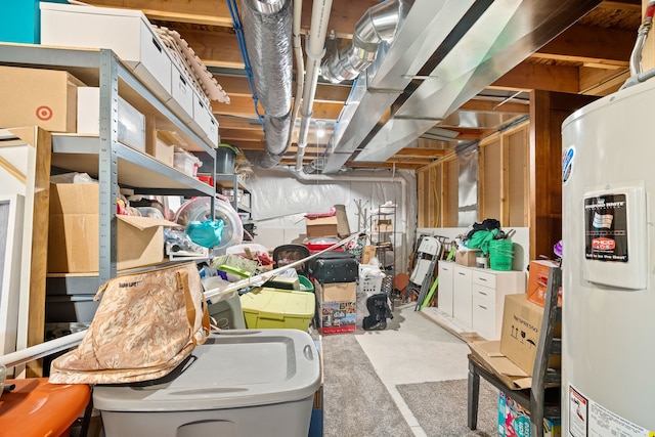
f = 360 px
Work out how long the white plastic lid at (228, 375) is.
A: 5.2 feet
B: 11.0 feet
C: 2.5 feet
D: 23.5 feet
C: 2.5 feet
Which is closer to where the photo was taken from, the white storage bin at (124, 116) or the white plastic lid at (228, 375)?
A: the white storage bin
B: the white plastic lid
B: the white plastic lid
